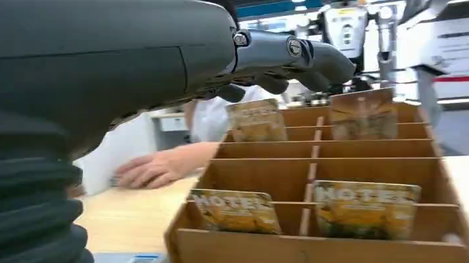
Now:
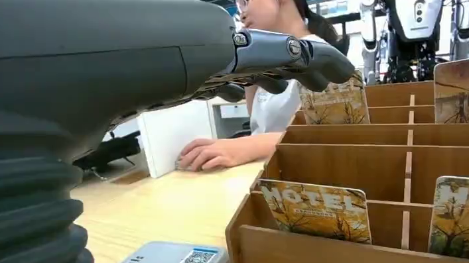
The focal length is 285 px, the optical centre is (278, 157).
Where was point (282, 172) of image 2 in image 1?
[215, 183]
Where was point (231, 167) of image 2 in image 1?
[171, 181]
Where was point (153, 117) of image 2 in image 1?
hidden
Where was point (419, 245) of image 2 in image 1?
[317, 233]
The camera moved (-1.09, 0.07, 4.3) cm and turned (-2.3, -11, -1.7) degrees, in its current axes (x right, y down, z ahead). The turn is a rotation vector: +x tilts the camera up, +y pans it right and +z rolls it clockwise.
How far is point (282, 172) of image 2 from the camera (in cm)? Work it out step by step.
Match in image 1: (215, 183)
Lens distortion: small
Corrected for the turn = (215, 183) rotated by (2.3, 11, 1.7) degrees = (270, 170)
Shift in x = 270 - 282 = -12 px
Pixels from centre = 270 - 278 = -8 px
Depth = (focal length * move right - pixels from centre * move ahead) / shift = (285 * (-1.09) - (-8) * 4.3) / (-12) = (-310.65 - (-34.4)) / (-12) = -276.25 / (-12) = 23.0 cm
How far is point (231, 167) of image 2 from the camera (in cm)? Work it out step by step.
Match in image 1: (171, 181)
Lens distortion: small
Corrected for the turn = (171, 181) rotated by (2.3, 11, 1.7) degrees = (230, 166)
Shift in x = 230 - 231 = -1 px, too small to triangulate
Depth ~ 48.3 cm
